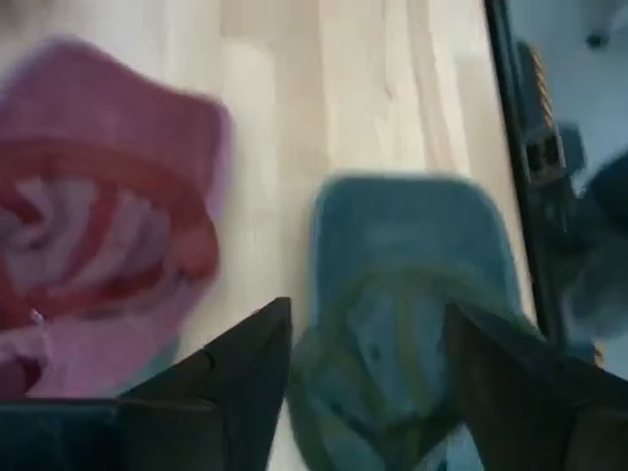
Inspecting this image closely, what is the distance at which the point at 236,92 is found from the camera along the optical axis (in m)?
0.384

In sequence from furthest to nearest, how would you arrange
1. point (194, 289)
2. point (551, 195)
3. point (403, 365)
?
point (551, 195), point (403, 365), point (194, 289)

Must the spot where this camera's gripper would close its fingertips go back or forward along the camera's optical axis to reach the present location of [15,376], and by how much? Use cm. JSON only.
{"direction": "forward", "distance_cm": 12.9}

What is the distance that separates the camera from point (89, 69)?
12.84 inches

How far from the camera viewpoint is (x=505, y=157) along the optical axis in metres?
0.427

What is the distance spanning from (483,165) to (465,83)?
0.091m

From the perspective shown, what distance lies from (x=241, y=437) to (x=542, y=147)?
417 millimetres

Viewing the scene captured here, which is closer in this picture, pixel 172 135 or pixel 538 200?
pixel 172 135

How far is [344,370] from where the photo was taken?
329mm

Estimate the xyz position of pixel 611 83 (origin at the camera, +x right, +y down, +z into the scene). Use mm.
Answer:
(1138, -582, 1575)

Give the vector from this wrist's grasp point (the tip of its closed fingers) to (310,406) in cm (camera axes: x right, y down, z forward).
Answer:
(-1.5, 10.5, 19.9)

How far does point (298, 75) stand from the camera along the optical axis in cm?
40.0

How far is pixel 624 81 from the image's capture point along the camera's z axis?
1.589 metres

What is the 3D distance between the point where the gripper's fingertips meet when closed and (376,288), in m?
0.250

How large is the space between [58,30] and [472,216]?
0.388m

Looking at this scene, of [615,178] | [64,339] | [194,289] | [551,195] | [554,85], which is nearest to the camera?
[64,339]

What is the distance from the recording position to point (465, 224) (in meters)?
0.365

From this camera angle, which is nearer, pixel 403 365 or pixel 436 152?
pixel 403 365

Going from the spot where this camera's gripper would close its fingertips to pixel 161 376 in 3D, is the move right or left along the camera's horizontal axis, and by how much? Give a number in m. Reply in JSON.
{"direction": "left", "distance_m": 0.036}

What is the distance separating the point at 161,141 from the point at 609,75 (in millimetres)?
1842

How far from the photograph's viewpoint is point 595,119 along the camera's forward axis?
4.973 feet

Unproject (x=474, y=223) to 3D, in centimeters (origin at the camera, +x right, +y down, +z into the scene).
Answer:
(13.8, -1.1, 35.9)

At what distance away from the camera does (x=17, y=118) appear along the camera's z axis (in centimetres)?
28.3

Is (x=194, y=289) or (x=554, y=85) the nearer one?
(x=194, y=289)

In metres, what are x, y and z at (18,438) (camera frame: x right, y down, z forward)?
(-0.025, 0.017, 0.036)

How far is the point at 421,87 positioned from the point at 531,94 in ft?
0.405

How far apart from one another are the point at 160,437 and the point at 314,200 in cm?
34.1
